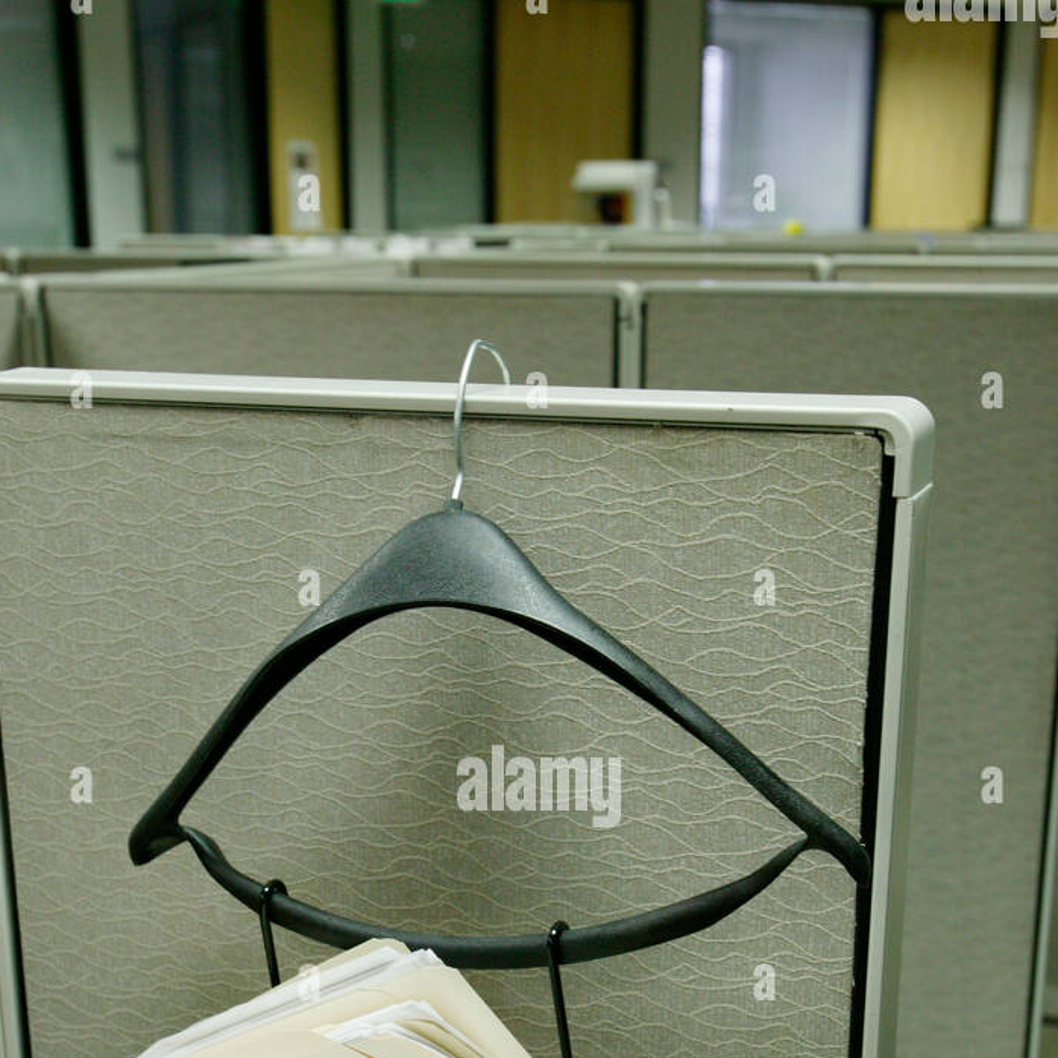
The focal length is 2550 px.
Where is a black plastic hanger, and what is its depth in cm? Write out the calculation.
Position in the image: (542, 612)
Edge pixels: (257, 668), (865, 852)
Span in the image = √((865 - 257)² + (852 - 668)²) = 635 px
Physical span ≈ 35.7 cm
Depth = focal length × physical span / span in the image = 2550 × 35.7 / 635 = 143.4 cm
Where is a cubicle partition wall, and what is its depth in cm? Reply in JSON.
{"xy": [661, 1037], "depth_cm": 154.5}
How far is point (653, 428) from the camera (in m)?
1.445
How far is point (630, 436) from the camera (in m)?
1.449
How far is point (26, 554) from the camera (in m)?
1.578
